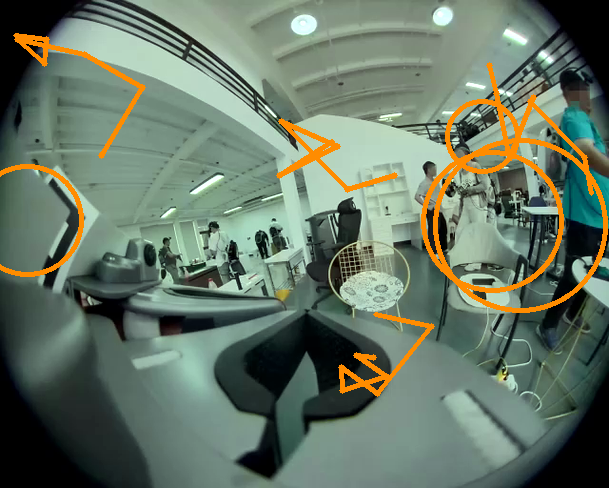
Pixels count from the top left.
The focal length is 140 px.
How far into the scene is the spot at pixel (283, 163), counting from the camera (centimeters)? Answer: 266 cm
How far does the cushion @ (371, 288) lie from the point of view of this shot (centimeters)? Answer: 90 cm
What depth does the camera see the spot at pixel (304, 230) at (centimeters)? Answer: 285 cm
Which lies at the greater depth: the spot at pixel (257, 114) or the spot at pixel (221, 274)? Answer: The spot at pixel (221, 274)
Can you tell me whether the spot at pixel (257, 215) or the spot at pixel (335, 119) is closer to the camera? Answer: The spot at pixel (335, 119)
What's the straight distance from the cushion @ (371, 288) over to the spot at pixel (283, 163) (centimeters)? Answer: 274 cm
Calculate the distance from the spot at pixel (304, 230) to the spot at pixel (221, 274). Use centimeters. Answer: 181 cm
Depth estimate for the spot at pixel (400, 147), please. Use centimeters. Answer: 261 cm
